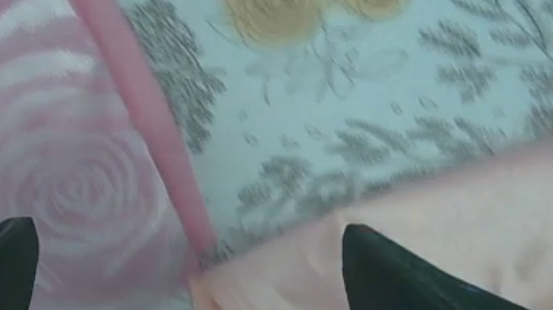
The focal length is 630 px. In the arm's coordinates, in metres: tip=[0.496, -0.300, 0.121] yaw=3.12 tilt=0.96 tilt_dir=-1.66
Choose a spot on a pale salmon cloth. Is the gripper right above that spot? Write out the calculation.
Pale salmon cloth: at (524, 220)
Where the gripper would land: (169, 228)
Error right in the picture ≈ 0.143 m
Error up in the picture ≈ 0.003 m
Picture right, in the arm's axes = (cos(yaw), sin(yaw)) = (cos(3.12), sin(3.12)) = (-1.000, 0.022)
Picture up, in the arm's axes = (-sin(yaw), cos(yaw)) = (-0.022, -1.000)
Move = error right · picture right + error up · picture up = 0.143 · (-1.000, 0.022) + 0.003 · (-0.022, -1.000) = (-0.143, 0.000) m
Target = tip + move = (0.496, -0.300) + (-0.143, 0.000) = (0.353, -0.300) m
Length of the move = √((-0.143)² + 0.000²) = 0.143 m
Lined up (within 0.02 m)? 0.143 ≥ 0.02, so no
